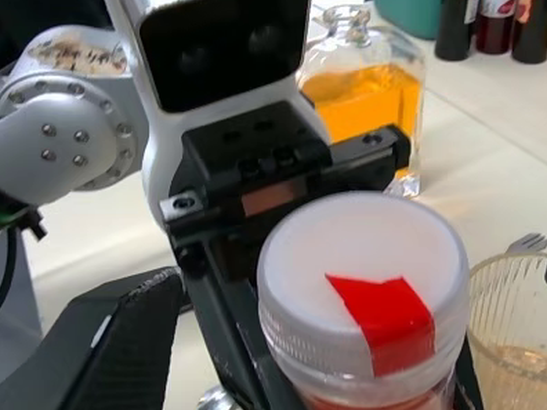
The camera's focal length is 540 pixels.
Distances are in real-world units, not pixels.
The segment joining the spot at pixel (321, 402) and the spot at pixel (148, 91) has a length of 0.087 m.
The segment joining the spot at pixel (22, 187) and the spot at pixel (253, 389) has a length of 0.157 m.
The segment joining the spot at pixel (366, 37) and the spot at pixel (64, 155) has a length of 0.213 m.
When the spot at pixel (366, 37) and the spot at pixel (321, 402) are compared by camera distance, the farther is the spot at pixel (366, 37).
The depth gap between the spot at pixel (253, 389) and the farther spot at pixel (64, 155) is 0.109 m.
